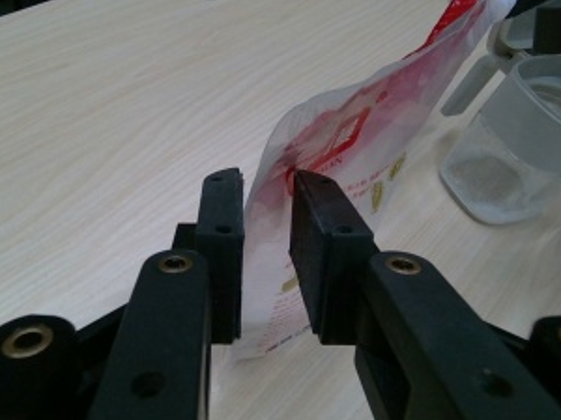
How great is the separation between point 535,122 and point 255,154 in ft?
0.637

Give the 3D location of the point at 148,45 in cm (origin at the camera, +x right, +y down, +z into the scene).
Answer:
(-13.6, -16.9, 40.3)

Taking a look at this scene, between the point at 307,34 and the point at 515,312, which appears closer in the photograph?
the point at 515,312

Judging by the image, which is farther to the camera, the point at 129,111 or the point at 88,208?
the point at 129,111

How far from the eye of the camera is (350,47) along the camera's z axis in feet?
1.487

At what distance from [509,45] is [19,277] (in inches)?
14.07

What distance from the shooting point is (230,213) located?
0.088 metres

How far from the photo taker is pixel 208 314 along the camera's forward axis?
6.9 centimetres

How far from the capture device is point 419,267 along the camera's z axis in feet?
0.250

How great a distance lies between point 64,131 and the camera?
321 mm

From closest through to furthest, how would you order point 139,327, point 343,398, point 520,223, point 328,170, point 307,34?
1. point 139,327
2. point 328,170
3. point 343,398
4. point 520,223
5. point 307,34

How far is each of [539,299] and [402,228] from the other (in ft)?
0.338

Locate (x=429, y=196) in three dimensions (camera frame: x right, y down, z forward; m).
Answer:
(0.120, -0.011, 0.344)

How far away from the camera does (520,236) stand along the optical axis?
13.20 inches

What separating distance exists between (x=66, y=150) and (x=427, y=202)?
0.966ft

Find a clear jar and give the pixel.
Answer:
[543,137]

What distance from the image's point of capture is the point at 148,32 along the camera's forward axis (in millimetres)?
417

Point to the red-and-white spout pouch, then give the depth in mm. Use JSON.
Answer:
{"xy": [331, 157], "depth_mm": 126}

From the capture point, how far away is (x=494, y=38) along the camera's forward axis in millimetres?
283
